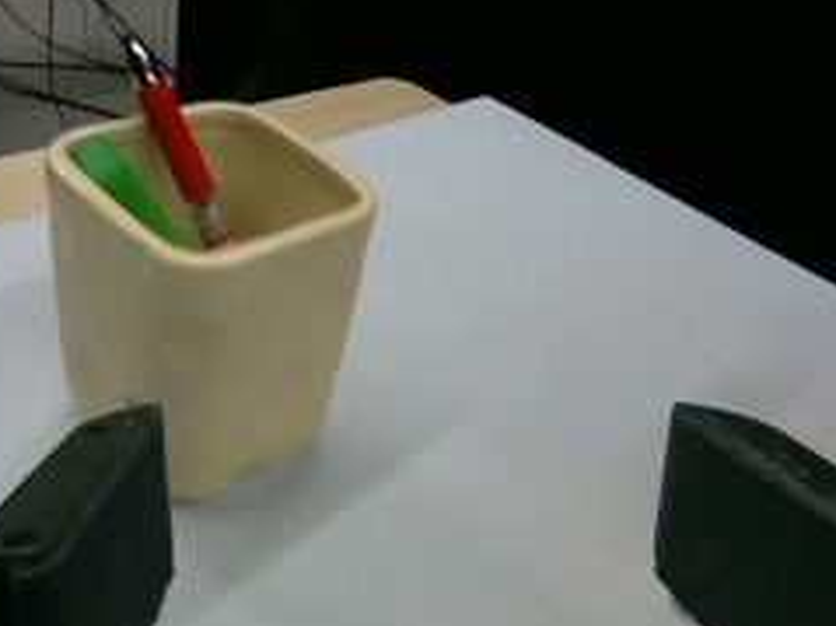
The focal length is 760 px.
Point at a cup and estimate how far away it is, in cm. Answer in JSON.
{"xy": [208, 302], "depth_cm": 20.8}
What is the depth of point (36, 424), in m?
0.295
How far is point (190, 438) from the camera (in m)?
0.246
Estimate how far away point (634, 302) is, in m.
0.439
